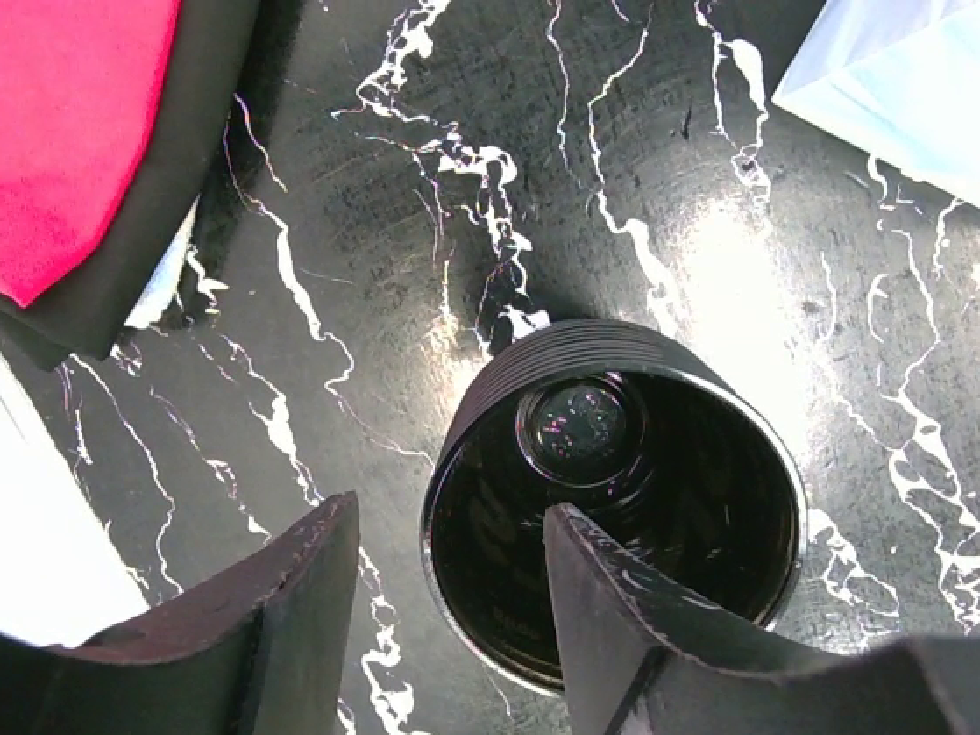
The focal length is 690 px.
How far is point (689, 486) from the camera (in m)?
0.210
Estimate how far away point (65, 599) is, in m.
0.356
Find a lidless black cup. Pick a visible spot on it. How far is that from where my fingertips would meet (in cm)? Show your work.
Where the fingertips would meet: at (454, 516), depth ≈ 14.9 cm
Lidless black cup: at (598, 416), depth ≈ 25.5 cm
Ahead = object depth - fingertip depth = 25.5 - 14.9 = 10.6 cm
Right of the fingertips ≈ 5.2 cm
Down from the fingertips ≈ -2.3 cm
Total distance = √(ahead² + right² + down²) = √(10.6² + 5.2² + (-2.3)²) = 12.0 cm
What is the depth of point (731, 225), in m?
0.273
